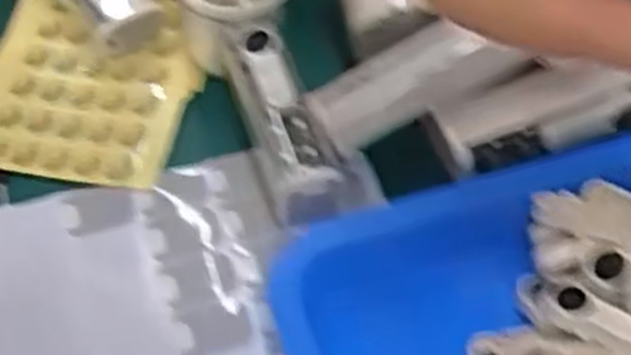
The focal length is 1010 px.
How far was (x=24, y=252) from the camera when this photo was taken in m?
0.469

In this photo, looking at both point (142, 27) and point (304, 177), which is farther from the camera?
point (142, 27)

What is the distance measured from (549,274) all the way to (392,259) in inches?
2.57

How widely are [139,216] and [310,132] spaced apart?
0.093m

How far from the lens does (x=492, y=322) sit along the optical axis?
446 mm

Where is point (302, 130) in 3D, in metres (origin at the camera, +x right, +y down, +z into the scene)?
(-0.006, -0.022, 0.482)

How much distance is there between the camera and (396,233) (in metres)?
0.443

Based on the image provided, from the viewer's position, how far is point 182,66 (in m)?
0.544

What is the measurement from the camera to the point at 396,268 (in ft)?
1.459

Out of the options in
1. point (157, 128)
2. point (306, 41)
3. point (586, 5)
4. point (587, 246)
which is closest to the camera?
point (586, 5)

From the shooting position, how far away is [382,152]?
48.6 centimetres

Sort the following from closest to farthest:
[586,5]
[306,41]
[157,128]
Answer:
1. [586,5]
2. [157,128]
3. [306,41]

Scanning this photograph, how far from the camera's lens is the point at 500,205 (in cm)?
45.2

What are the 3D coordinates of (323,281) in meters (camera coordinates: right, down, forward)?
(0.003, 0.045, 0.439)

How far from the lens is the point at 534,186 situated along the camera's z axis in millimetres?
460

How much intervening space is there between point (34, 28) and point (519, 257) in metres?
0.298

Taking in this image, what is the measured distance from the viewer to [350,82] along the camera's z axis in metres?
0.483

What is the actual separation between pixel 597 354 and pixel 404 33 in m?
0.175

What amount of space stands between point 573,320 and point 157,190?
202mm

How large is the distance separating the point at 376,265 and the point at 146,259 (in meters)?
0.110

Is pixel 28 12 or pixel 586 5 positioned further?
pixel 28 12

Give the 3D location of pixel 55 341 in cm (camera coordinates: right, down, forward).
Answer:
(-11.6, 7.3, 44.3)

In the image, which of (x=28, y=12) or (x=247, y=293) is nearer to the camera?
(x=247, y=293)
